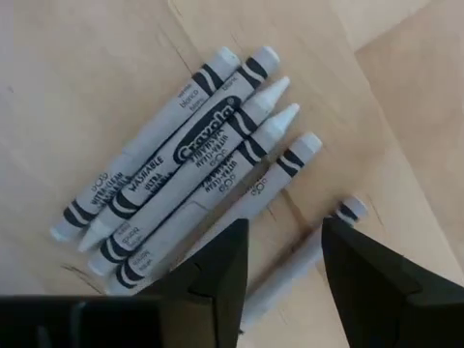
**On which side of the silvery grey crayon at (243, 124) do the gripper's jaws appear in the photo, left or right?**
Right.

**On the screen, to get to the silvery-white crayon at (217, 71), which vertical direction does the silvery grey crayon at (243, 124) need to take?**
Up.

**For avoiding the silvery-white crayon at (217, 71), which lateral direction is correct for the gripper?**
Right.

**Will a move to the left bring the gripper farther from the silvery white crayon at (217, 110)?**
No.

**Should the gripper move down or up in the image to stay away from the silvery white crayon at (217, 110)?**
Down.

